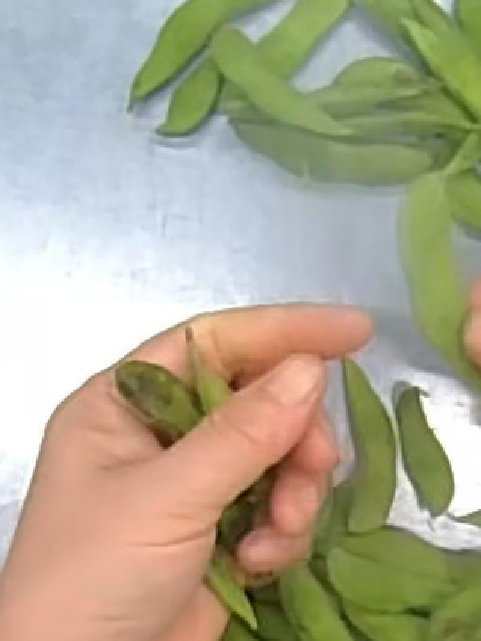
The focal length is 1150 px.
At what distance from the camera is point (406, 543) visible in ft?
1.20

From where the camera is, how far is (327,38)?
1.272 ft

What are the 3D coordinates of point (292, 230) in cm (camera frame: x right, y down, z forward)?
(1.7, -2.9, 39.1)

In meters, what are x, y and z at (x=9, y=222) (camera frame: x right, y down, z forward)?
(-0.077, -0.032, 0.392)

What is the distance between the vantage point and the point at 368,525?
0.37 m

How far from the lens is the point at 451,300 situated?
0.996ft

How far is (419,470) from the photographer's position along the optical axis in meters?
0.38

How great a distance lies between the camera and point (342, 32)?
15.35 inches

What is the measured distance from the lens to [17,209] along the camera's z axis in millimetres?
391

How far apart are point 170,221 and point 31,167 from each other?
4.9 cm

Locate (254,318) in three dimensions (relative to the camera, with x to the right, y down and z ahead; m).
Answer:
(0.004, 0.000, 0.307)

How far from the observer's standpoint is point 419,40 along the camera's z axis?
0.37m

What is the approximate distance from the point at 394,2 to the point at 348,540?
17.0 cm

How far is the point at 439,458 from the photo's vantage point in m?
0.38
